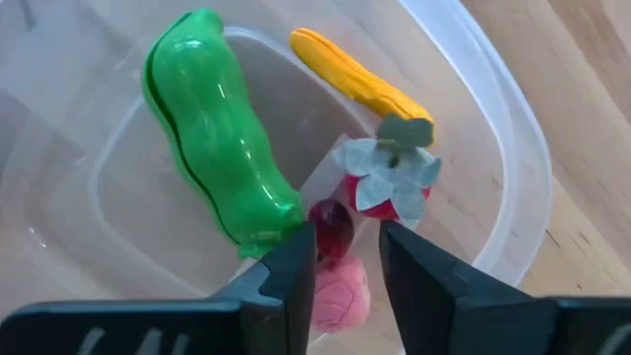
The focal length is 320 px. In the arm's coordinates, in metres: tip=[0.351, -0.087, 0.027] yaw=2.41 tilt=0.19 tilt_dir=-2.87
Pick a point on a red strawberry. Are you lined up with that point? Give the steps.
Red strawberry: pixel (329, 215)
Going straight down, the gripper lands at: (348, 228)
Gap right in the image ≈ -0.007 m
Gap up in the image ≈ 0.005 m
Image right, in the arm's axes = (cos(yaw), sin(yaw)) = (cos(2.41), sin(2.41)) = (-0.744, 0.668)
Image up, in the arm's axes = (-sin(yaw), cos(yaw)) = (-0.668, -0.744)
Move = gap right × image right + gap up × image up = -0.007 × (-0.744, 0.668) + 0.005 × (-0.668, -0.744) = (0.002, -0.008) m
Goal = tip + move = (0.351, -0.087) + (0.002, -0.008) = (0.353, -0.095) m
Distance to move = √(0.002² + (-0.008)²) = 0.008 m
Lined up (within 0.02 m)? 0.008 < 0.02, so yes
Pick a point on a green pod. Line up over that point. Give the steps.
Green pod: pixel (193, 80)
Going straight down, the gripper lands at: (348, 228)
Gap right in the image ≈ -0.047 m
Gap up in the image ≈ 0.049 m
Image right, in the arm's axes = (cos(yaw), sin(yaw)) = (cos(2.41), sin(2.41)) = (-0.744, 0.668)
Image up, in the arm's axes = (-sin(yaw), cos(yaw)) = (-0.668, -0.744)
Move = gap right × image right + gap up × image up = -0.047 × (-0.744, 0.668) + 0.049 × (-0.668, -0.744) = (0.002, -0.068) m
Goal = tip + move = (0.351, -0.087) + (0.002, -0.068) = (0.353, -0.155) m
Distance to move = √(0.002² + (-0.068)²) = 0.068 m
Lined up already (within 0.02 m)? 0.068 ≥ 0.02, so no
